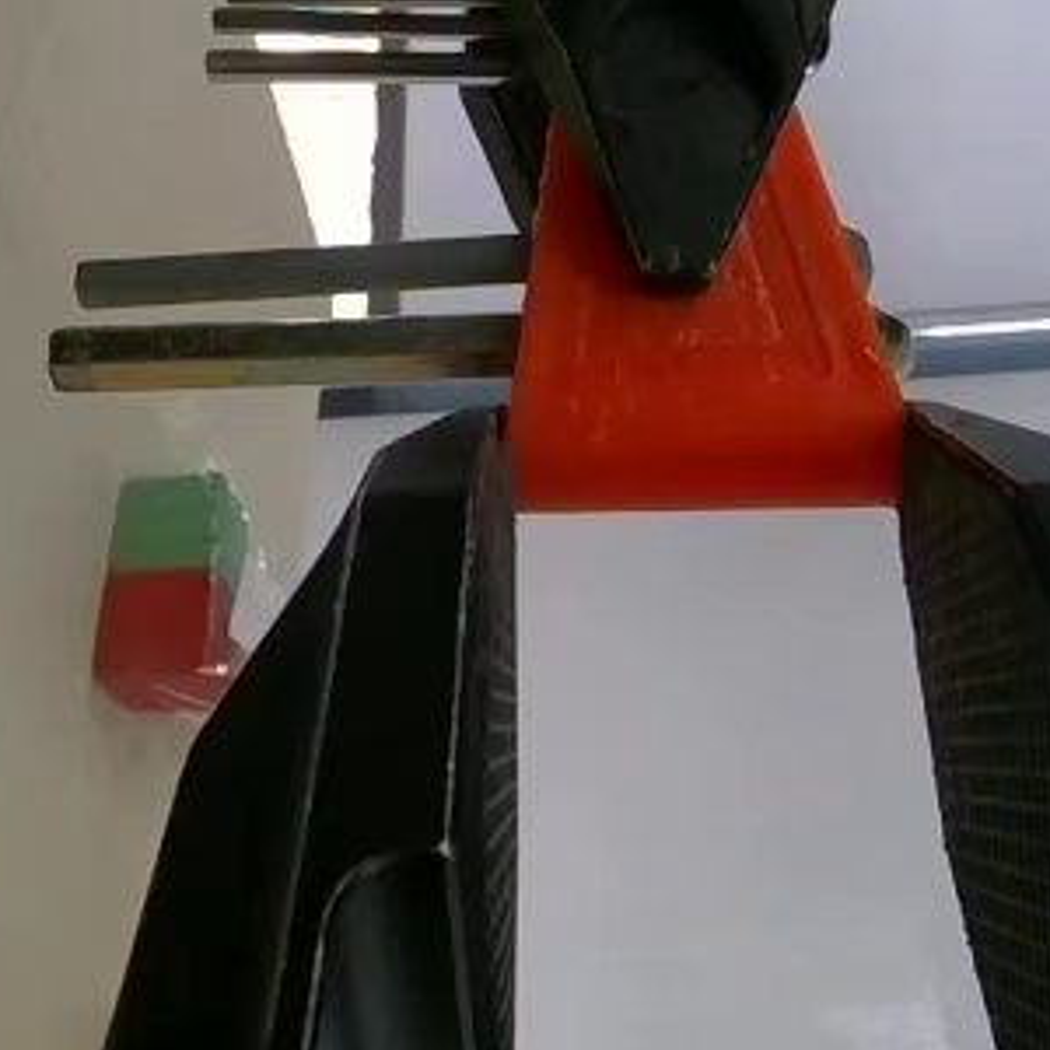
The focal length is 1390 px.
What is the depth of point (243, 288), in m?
0.125
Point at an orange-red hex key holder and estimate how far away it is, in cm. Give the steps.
Position in the image: (708, 334)
Opposite edges: (521, 313), (871, 308)
Span in the image = √((871 - 521)² + (313 - 308)²) = 350 px
Real span ≈ 2.6 cm
Distance = focal length × real span / span in the image = 1390 × 2.6 / 350 = 10.3 cm
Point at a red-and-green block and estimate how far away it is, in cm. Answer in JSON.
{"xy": [166, 589], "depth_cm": 45.1}
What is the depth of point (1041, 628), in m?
0.070
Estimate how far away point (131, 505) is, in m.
0.478
